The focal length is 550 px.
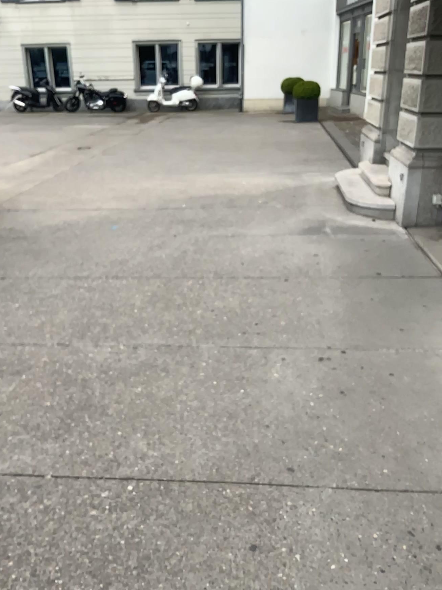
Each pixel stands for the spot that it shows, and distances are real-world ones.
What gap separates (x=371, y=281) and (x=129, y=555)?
2.87m

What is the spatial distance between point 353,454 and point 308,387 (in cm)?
54

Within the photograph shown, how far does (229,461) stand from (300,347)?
3.59 ft

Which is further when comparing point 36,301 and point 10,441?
point 36,301

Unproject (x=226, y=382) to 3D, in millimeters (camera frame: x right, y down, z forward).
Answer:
(30, 459, 2873)

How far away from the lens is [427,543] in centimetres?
189

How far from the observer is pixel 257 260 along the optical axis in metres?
4.63

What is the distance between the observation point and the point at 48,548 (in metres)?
1.90

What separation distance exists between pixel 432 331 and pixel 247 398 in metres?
1.33

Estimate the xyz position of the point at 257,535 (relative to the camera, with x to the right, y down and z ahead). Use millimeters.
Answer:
(126, 837, 1924)

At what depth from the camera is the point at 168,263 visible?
4653 mm

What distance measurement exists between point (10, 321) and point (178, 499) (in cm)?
211

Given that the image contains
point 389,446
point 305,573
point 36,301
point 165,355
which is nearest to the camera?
point 305,573

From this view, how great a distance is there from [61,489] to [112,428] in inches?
16.3

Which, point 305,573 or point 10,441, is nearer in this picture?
point 305,573

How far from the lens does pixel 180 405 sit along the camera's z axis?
2.69 metres

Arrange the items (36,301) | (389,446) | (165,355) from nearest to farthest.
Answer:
(389,446) < (165,355) < (36,301)

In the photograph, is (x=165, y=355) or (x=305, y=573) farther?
(x=165, y=355)

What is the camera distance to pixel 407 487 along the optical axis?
2.13m

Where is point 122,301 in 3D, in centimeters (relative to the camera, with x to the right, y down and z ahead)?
(-71, 5, 394)

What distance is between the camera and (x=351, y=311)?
365cm

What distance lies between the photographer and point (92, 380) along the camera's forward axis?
9.64ft

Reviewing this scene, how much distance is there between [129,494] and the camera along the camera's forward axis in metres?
2.14
